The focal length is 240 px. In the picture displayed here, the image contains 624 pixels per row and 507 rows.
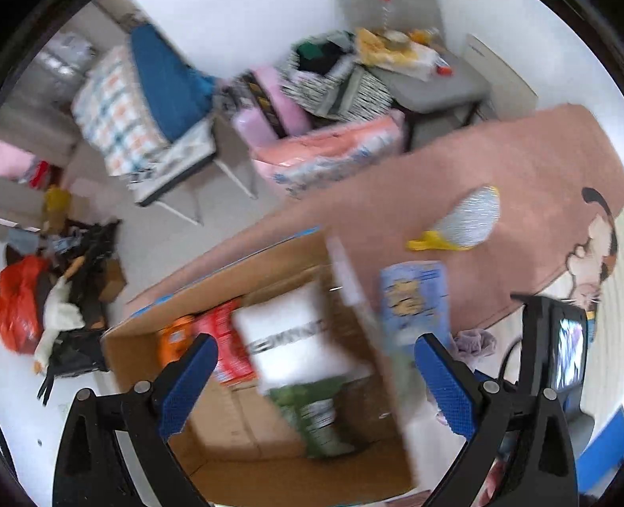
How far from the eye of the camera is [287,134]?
0.774 metres

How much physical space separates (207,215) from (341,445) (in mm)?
1230

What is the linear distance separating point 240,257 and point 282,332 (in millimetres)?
130

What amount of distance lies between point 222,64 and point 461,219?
3.034 feet

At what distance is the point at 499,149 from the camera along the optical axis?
25.0 cm

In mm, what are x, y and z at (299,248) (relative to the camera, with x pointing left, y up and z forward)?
(10, 4, 205)

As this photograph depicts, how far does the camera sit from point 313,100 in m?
0.682

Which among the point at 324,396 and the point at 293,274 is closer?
the point at 324,396

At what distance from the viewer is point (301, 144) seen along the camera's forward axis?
0.760 meters

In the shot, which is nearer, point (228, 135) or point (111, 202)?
point (228, 135)

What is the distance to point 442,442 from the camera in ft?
0.669

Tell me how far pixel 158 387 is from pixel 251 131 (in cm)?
79.7

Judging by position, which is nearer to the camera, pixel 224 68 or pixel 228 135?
pixel 224 68

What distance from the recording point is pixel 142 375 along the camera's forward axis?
0.890 ft

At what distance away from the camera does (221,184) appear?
1.221m

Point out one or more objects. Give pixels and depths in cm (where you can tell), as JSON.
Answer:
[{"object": "blue cartoon-printed tissue pack", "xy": [416, 304], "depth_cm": 21.9}, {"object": "yellow-rimmed silvery oven mitt", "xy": [468, 221], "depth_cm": 22.2}, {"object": "red packet", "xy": [226, 340], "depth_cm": 26.2}, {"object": "red plastic bag", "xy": [18, 312]}, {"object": "pink-brown rug", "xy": [452, 181], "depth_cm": 26.1}, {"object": "open brown cardboard box", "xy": [274, 463], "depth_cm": 23.7}]

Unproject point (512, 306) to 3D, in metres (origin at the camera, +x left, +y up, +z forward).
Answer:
(-0.248, -0.062, 0.221)

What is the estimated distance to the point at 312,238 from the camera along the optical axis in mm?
188
